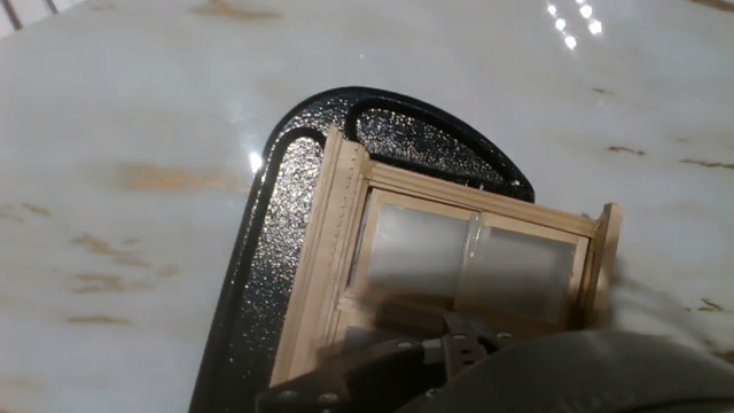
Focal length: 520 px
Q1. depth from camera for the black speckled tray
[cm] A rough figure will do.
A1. 26

